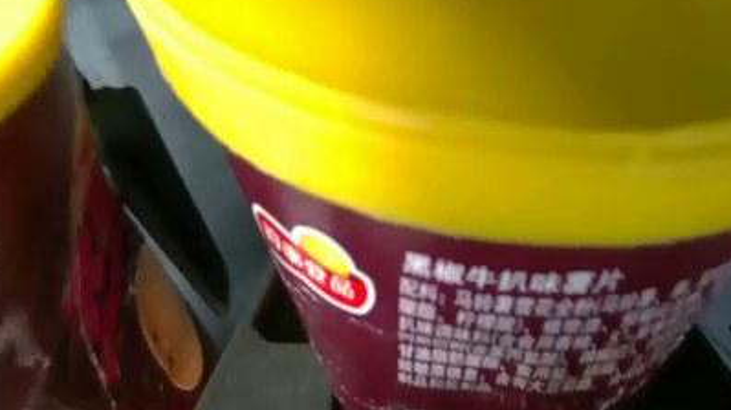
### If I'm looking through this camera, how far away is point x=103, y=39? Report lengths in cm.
40.9

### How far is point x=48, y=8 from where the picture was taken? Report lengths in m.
0.079

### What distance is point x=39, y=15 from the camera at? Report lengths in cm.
7.7

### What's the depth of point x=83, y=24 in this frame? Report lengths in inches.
16.5

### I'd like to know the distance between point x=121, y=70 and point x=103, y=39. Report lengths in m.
0.039

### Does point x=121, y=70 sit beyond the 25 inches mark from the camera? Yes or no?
No

